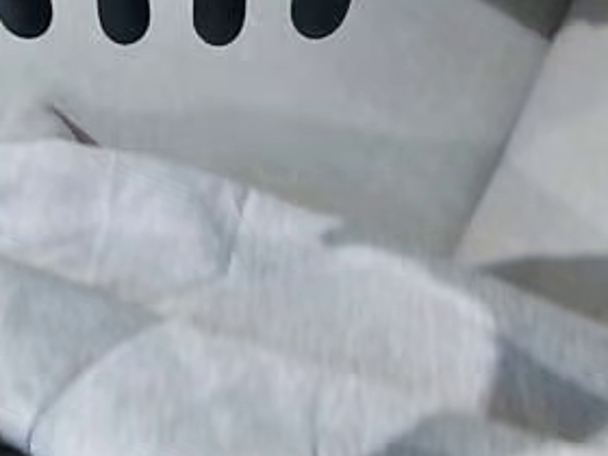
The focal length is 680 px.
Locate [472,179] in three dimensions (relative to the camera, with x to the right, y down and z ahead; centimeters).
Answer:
(11.0, -3.5, 49.6)

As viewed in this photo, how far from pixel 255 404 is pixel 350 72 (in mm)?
276

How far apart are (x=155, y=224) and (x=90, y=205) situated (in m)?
0.031

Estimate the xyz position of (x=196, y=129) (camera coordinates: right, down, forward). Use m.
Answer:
(-0.067, -0.062, 0.426)

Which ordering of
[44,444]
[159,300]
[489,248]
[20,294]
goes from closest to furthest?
[44,444] < [20,294] < [159,300] < [489,248]

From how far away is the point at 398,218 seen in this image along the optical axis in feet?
1.587

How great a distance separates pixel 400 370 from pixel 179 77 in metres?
0.227

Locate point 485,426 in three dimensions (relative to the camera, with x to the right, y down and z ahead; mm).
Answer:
(55, 62, 241)

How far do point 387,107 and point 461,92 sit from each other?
5.2 cm

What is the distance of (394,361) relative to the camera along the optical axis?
289mm

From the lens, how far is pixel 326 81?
1.464ft

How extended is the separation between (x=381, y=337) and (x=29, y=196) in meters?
0.163

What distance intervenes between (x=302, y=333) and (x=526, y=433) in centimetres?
8.9

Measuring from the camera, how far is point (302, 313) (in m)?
0.302

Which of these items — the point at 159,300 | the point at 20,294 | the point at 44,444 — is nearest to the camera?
the point at 44,444

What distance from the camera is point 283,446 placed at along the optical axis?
221mm

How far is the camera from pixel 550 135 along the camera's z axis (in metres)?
0.449

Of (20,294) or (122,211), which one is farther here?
(122,211)

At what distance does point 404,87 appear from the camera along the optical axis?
0.465m

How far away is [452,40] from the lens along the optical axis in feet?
1.535

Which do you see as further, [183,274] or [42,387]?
[183,274]

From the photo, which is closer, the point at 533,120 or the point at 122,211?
the point at 122,211

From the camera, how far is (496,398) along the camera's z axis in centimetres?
27.6
